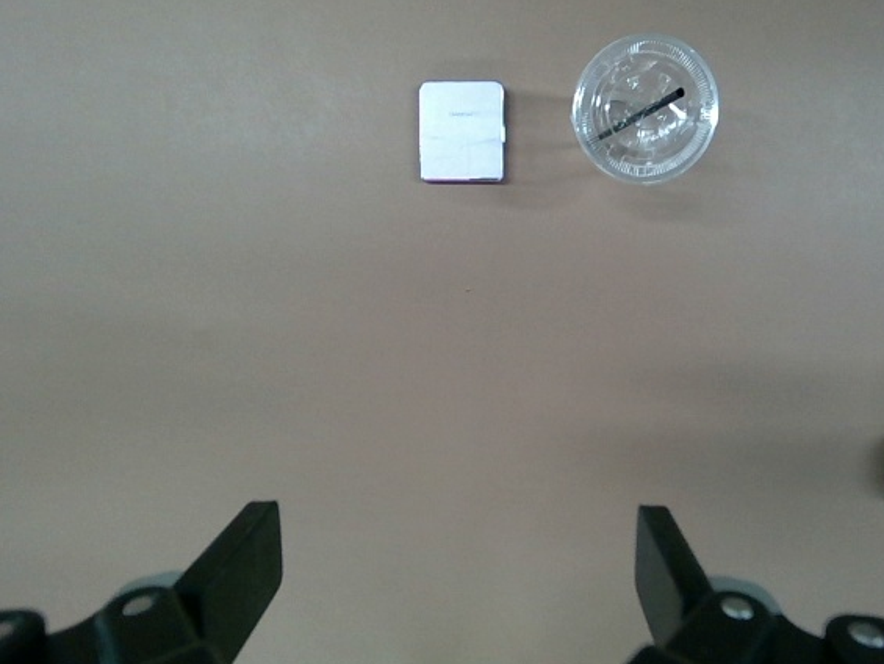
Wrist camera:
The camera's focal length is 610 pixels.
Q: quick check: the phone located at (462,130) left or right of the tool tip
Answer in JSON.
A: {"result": "left"}
